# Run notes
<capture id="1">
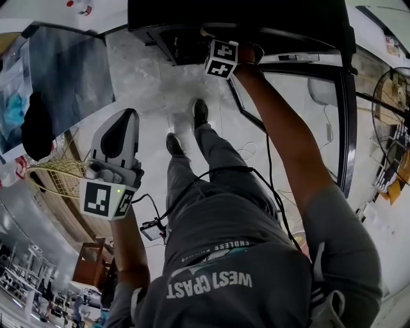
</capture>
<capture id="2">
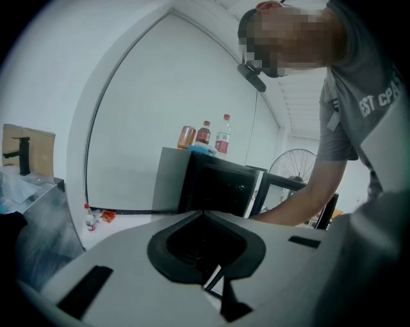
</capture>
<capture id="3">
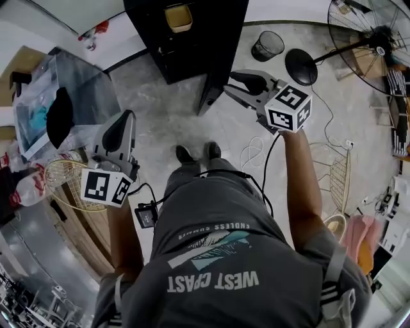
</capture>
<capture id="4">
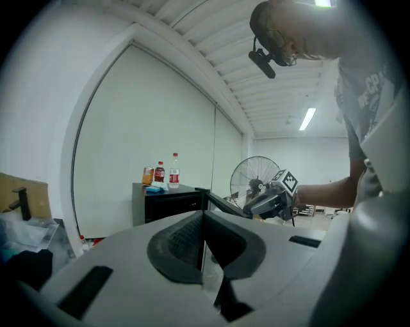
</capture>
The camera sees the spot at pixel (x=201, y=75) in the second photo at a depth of 75 cm.
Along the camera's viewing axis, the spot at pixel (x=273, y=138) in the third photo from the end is 218 cm out.
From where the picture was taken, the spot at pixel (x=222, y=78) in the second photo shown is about 89 cm away.
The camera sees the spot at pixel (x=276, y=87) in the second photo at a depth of 137 cm.
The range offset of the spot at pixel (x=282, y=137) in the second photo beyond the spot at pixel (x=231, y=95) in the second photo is 131 cm.
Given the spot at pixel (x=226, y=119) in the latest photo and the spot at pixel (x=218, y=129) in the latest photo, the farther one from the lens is the spot at pixel (x=226, y=119) in the latest photo.
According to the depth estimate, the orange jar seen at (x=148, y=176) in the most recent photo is 54 cm from the camera.
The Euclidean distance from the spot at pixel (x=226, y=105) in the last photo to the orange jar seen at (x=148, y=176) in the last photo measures 209 cm.
